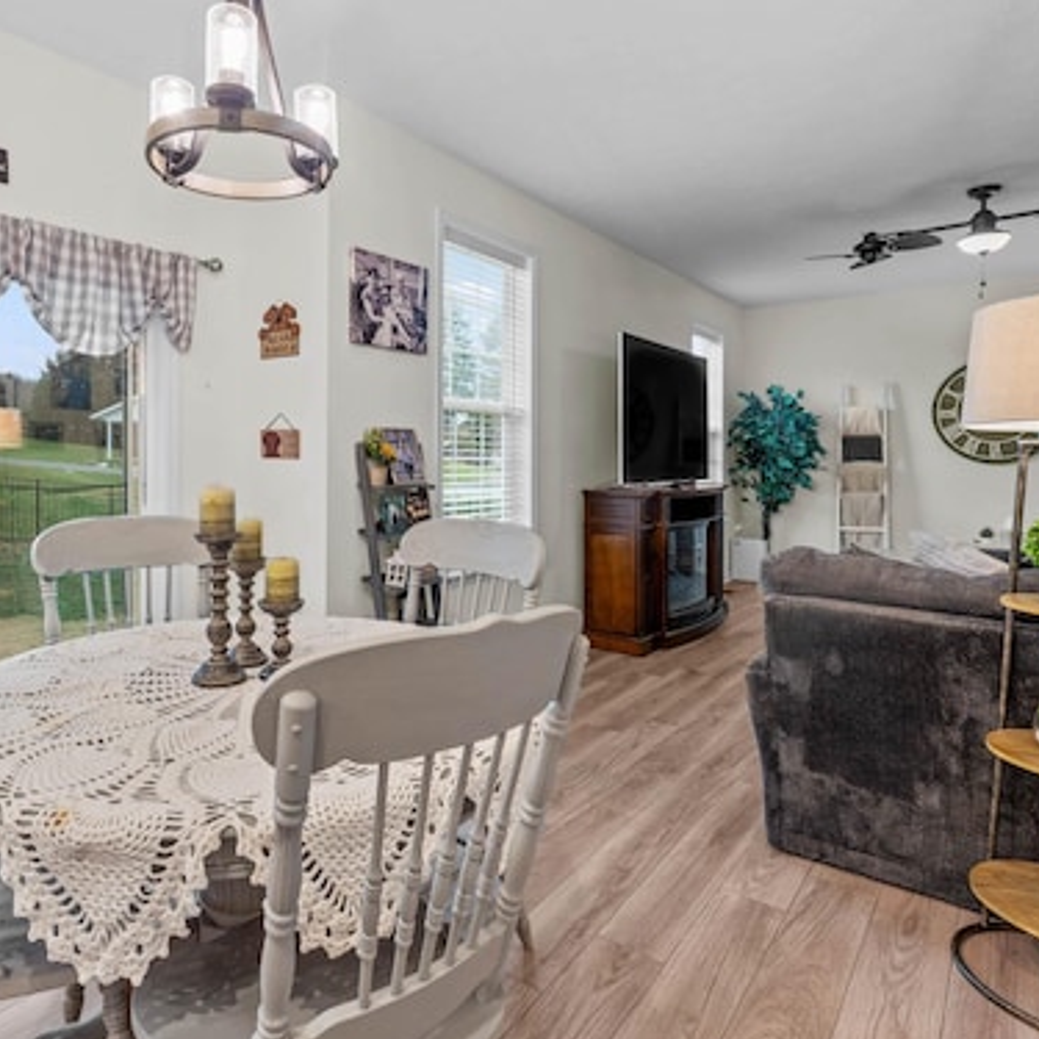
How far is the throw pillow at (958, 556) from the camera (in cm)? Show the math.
Edge pixels: (910, 545), (1007, 569)
Real span ~ 31.1 cm
Apparent span = sqrt((1007 - 910)**2 + (569 - 545)**2) = 100 px
Focal length ~ 800 px
Depth = focal length * real span / apparent span = 800 * 31.1 / 100 = 248.8 cm
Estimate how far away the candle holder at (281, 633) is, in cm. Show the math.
Edge pixels: (266, 600), (264, 680)
Real span ~ 15.1 cm
Apparent span = sqrt((266 - 264)**2 + (680 - 600)**2) = 80 px
Depth = focal length * real span / apparent span = 800 * 15.1 / 80 = 151.0 cm
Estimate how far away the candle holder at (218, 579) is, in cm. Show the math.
Edge pixels: (219, 518), (219, 687)
Real span ~ 32.1 cm
Apparent span = 687 - 518 = 169 px
Depth = focal length * real span / apparent span = 800 * 32.1 / 169 = 152.0 cm
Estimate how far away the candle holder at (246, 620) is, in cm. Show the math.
Edge pixels: (248, 548), (251, 671)
Real span ~ 23.9 cm
Apparent span = sqrt((251 - 248)**2 + (671 - 548)**2) = 123 px
Depth = focal length * real span / apparent span = 800 * 23.9 / 123 = 155.4 cm
